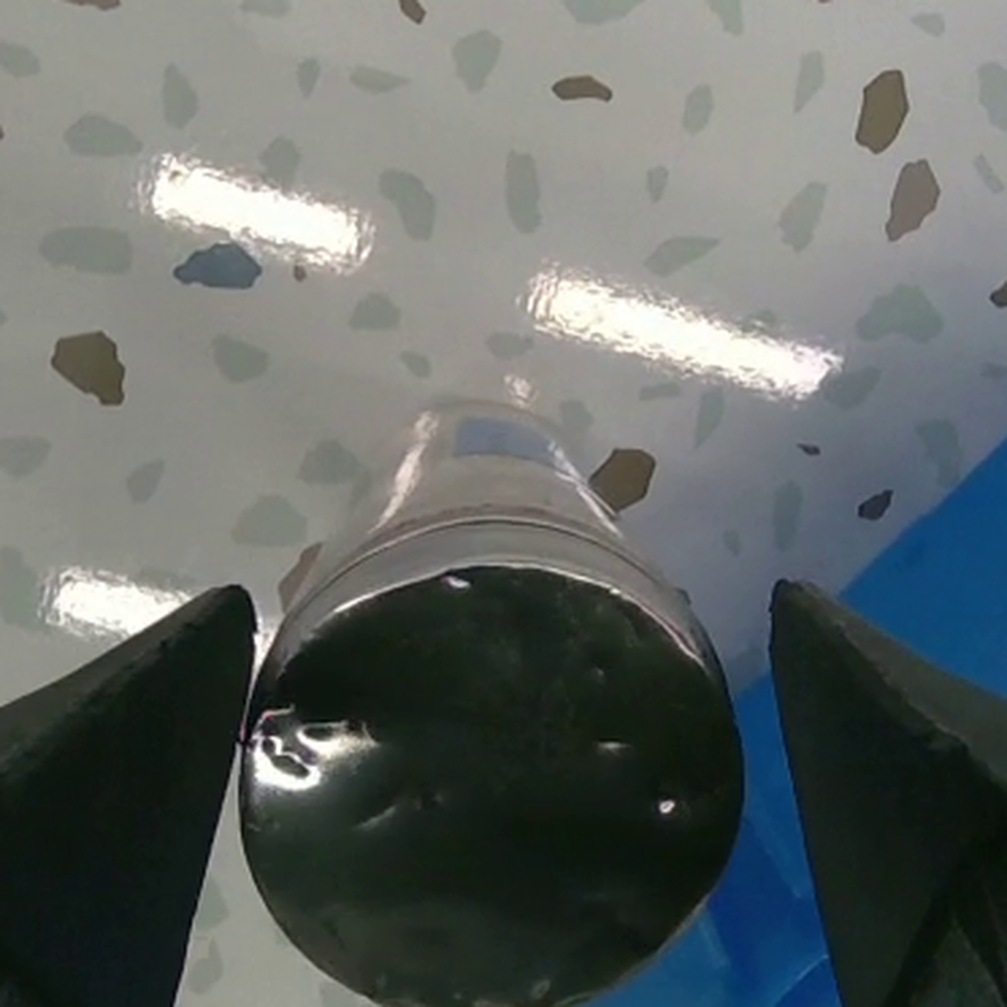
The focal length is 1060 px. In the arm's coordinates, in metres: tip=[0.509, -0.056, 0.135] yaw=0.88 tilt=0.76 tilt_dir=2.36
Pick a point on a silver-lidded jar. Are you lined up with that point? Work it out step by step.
Silver-lidded jar: pixel (491, 756)
Where the gripper would land if it went straight down: (514, 599)
Gap right in the picture: about -0.004 m
Gap up in the picture: about -0.009 m
Picture right, in the arm's axes = (cos(yaw), sin(yaw)) = (cos(0.88), sin(0.88)) = (0.637, 0.771)
Picture up, in the arm's axes = (-sin(yaw), cos(yaw)) = (-0.771, 0.637)
Move = gap right * picture right + gap up * picture up = -0.004 * (0.637, 0.771) + (-0.009) * (-0.771, 0.637) = (0.004, -0.009) m
Goal = tip + move = (0.509, -0.056) + (0.004, -0.009) = (0.513, -0.065) m
Length of the move = sqrt(0.004^2 + (-0.009)^2) = 0.010 m
Lined up (within 0.02 m)? 0.010 < 0.02, so yes
